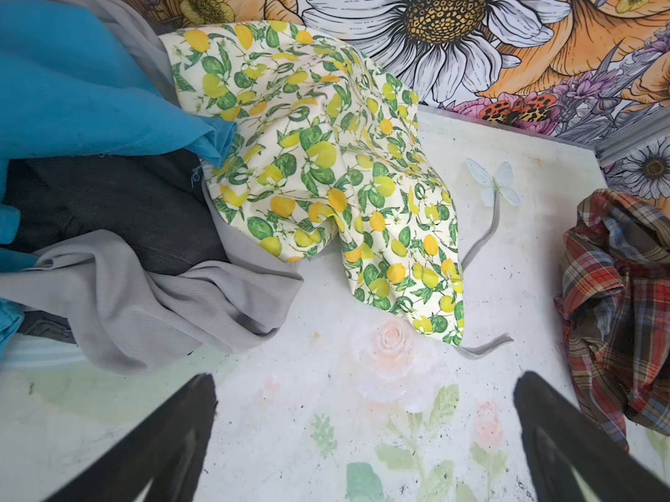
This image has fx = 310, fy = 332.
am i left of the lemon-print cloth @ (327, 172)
No.

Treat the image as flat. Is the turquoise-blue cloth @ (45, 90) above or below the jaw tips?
Above.

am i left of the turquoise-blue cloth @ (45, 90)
No.

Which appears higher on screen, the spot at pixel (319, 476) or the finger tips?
The finger tips.

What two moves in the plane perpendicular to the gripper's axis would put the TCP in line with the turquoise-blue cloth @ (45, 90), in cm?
Left 17.7 cm; up 6.9 cm.

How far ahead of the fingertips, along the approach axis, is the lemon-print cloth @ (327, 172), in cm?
Roughly 19.4 cm.

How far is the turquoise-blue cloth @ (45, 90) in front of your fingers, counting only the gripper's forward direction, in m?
Roughly 0.125 m.

